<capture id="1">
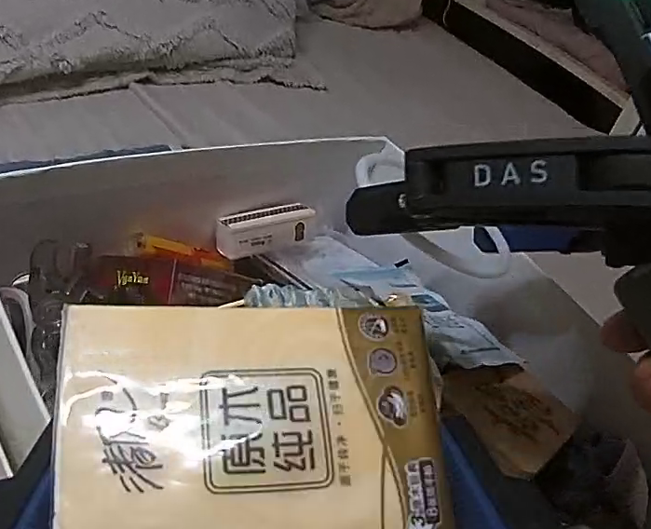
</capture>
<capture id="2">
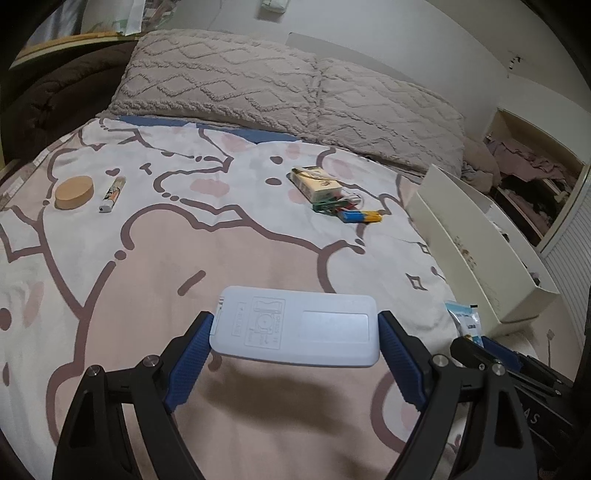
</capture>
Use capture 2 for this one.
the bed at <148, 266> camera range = 17.9 cm
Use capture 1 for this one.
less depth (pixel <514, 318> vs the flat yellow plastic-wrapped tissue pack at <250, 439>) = The flat yellow plastic-wrapped tissue pack at <250, 439>
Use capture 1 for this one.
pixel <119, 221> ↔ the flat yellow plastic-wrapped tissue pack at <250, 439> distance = 19.3 cm
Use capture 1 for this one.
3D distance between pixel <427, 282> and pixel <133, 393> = 28.1 cm
